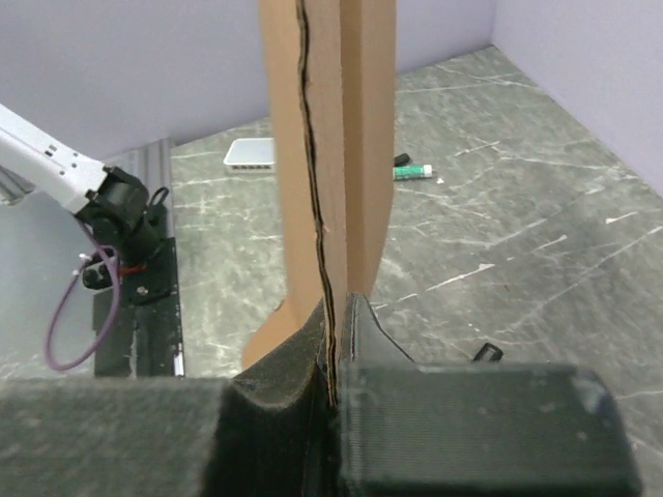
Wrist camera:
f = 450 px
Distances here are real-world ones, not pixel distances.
How far do you reckon the point at column 18, row 171 is from the point at column 551, row 258? -> 69.3 centimeters
depth of the point at column 120, row 163 relative to the point at column 120, row 238, how much more -> 24.2 centimeters
Figure out the depth difference between the point at column 468, row 42 and the closer point at column 545, row 172 -> 25.9 centimeters
What distance is the point at column 248, row 203 from the camera at? -> 76.7 centimeters
Please report the distance between the lens and the point at column 551, row 258. -> 58.4 centimeters
How far is the point at column 18, row 171 from me, looking through this camera? -> 58.2 centimeters
Calculate the distance from the point at column 120, row 163 to the point at column 468, row 42. -> 75.6 centimeters
